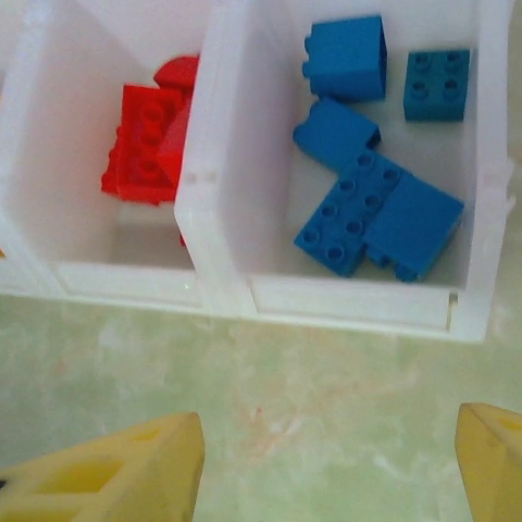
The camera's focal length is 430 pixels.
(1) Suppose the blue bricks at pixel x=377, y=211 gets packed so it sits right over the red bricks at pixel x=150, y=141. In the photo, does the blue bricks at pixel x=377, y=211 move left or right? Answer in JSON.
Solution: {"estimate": "left"}
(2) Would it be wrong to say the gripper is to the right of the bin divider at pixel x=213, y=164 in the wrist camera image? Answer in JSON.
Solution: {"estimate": "no"}
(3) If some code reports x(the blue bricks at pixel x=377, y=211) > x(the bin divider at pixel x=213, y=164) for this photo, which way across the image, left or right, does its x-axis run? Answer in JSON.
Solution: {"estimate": "right"}
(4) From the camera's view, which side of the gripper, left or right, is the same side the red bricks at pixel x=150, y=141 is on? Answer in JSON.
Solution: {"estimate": "left"}
